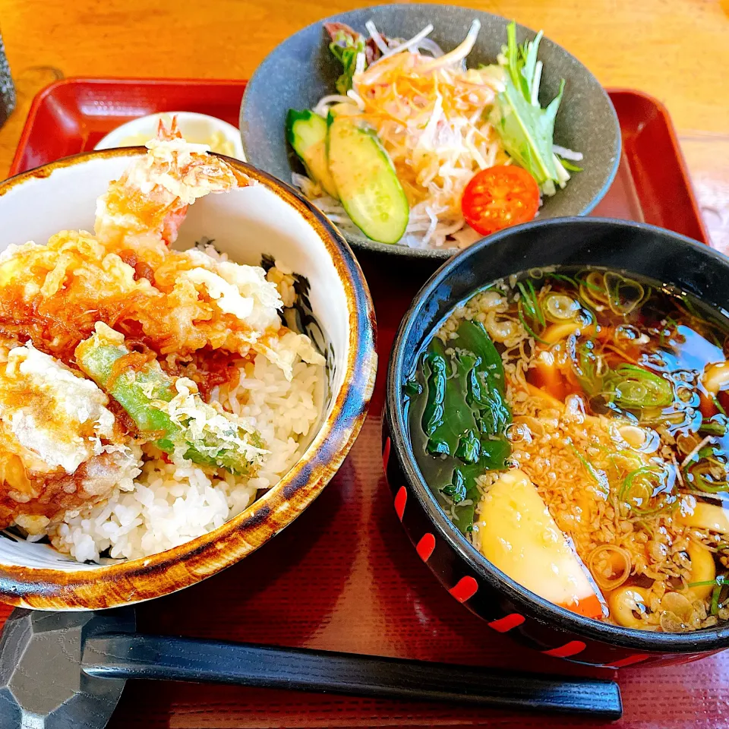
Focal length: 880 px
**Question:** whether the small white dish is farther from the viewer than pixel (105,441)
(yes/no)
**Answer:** Yes

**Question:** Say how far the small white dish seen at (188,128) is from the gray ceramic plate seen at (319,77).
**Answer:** 7.1 cm

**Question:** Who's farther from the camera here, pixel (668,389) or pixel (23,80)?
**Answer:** Pixel (23,80)

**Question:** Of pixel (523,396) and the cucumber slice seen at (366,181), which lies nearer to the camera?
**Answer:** Pixel (523,396)

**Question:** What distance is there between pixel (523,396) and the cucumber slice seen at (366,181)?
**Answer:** 12.9 cm

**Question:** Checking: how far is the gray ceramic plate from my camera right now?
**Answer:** 42.5 cm

